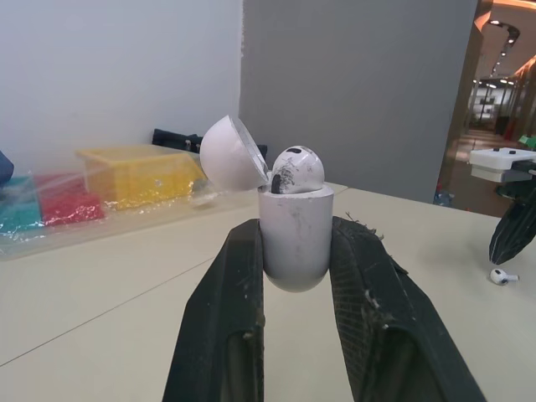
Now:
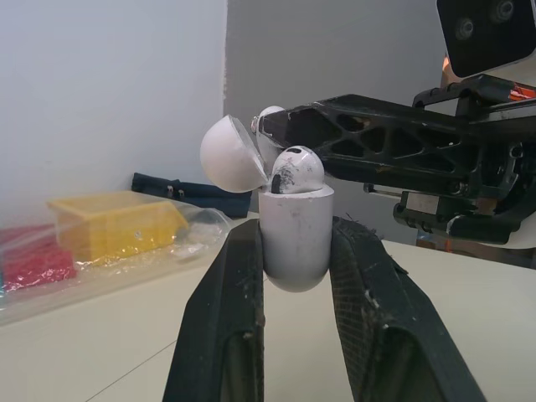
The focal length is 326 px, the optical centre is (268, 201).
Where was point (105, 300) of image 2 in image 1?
[130, 235]
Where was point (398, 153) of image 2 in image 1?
moved
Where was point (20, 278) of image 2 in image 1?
[57, 212]
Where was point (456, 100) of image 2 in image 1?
moved
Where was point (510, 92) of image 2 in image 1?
moved
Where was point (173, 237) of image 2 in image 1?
[190, 184]
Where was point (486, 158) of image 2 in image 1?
moved
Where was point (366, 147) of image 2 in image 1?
moved
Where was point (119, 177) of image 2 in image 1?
[141, 127]
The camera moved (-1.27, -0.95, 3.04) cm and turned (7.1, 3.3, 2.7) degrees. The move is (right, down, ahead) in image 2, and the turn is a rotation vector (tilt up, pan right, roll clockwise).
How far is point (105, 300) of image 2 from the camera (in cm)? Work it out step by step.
Match in image 1: (130, 235)
Lens distortion: small
With the camera's turn undone = (130, 235) rotated by (-7.1, -3.3, -2.7) degrees = (107, 285)
Parallax in y = 285 − 300 = -15 px
Pixels from centre = 285 − 201 = 84 px
Depth = (focal length × move down − pixels from centre × move ahead) ÷ parallax = (326 × (-0.95) − 84 × 3.04) ÷ (-15) = (-309.7 − 255.36) ÷ (-15) = -565.06 ÷ (-15) = 37.7 cm
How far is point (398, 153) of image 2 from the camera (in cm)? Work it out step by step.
Match in image 1: it moved, so can't triangulate
Depth by eye ≈ 10.3 cm
